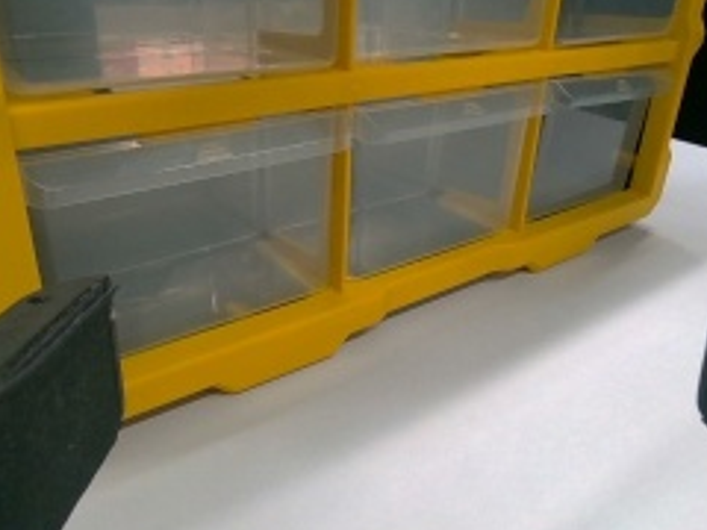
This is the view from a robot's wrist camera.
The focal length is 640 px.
need distance pixel column 210, row 7 to pixel column 263, row 502
(in millimetres)

161 millimetres.

How much distance separates the camera from pixel column 63, row 157 in millimetres?

181 millimetres.

Determine whether pixel column 631, row 404 or pixel column 210, row 7 is closer to the camera.

Pixel column 210, row 7.

How far from the camera would you say pixel column 605, row 519 is in millimetres?

212 millimetres.

Guess how far pixel column 263, row 502 is from the lens. (in millimetres)

209 millimetres.

If you stretched a string from pixel column 195, row 19 straight to pixel column 631, row 404, how long would it be in millimetres?

223 millimetres.

